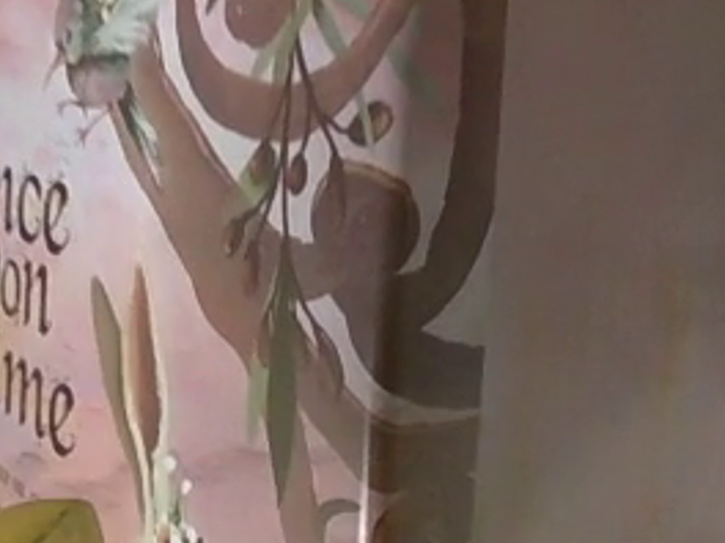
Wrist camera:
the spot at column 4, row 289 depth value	17.2 cm
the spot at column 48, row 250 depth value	15.9 cm
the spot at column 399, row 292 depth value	10.5 cm
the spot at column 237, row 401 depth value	12.4 cm
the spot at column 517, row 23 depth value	10.8 cm
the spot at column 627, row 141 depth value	12.6 cm
